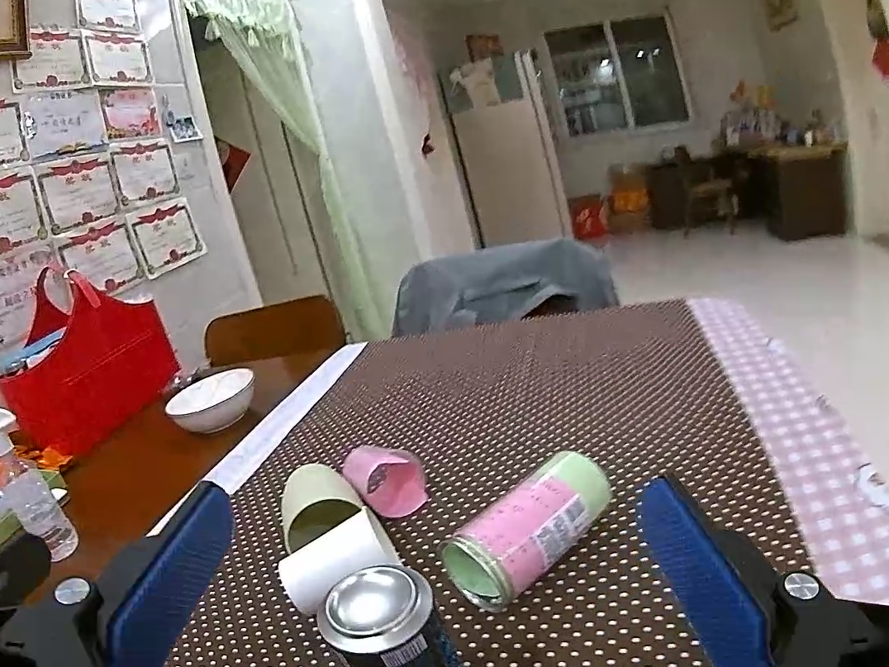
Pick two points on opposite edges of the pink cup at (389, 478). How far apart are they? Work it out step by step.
True size: about 8.2 cm
Edges: (362, 446), (417, 510)
Size in pixels = sqrt((417 - 362)^2 + (510 - 446)^2) = 84 px
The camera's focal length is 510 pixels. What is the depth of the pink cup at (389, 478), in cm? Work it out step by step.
Distance from the camera = focal length * true size / size in pixels = 510 * 8.2 / 84 = 49.8 cm
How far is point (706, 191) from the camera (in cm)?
361.7
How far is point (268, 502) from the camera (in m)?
0.546
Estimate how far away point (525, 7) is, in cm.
391.2
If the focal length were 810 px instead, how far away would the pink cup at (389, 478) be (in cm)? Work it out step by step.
Distance from the camera = focal length * true size / size in pixels = 810 * 8.2 / 84 = 79.1 cm
